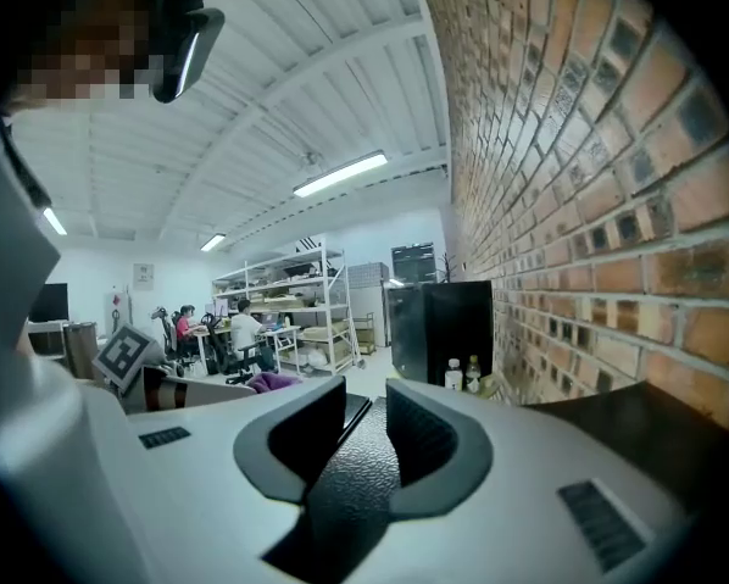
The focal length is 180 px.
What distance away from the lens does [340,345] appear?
9.125ft

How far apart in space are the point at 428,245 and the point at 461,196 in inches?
85.83

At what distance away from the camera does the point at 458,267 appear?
2.597m

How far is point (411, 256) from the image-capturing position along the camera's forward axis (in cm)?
379.7

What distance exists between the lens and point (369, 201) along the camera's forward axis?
2827 mm

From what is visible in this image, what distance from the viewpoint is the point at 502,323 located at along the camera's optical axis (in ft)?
2.670

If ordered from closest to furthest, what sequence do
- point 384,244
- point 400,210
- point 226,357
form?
1. point 226,357
2. point 400,210
3. point 384,244

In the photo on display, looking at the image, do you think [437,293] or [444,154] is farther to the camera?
[444,154]

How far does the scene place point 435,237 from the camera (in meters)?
3.529

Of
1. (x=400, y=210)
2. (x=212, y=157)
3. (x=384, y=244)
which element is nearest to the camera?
(x=212, y=157)

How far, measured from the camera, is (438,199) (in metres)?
2.424

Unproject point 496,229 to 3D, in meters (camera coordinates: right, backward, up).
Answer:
(0.645, -0.755, 0.298)

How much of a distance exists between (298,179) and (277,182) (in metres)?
0.330

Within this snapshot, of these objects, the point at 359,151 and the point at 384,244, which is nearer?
the point at 359,151

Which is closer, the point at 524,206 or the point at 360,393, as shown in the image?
the point at 524,206

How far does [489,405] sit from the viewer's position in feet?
0.212

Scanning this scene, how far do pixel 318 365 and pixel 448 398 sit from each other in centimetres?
282.2

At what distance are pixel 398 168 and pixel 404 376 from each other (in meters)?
2.576

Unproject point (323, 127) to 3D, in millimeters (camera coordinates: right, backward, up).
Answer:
(-427, -1513, 1742)

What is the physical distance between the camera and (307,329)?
2.642 m

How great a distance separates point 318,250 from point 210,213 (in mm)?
2579

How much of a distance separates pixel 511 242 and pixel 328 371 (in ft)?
9.036

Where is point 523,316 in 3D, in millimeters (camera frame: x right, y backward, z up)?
(587, -554, -94)
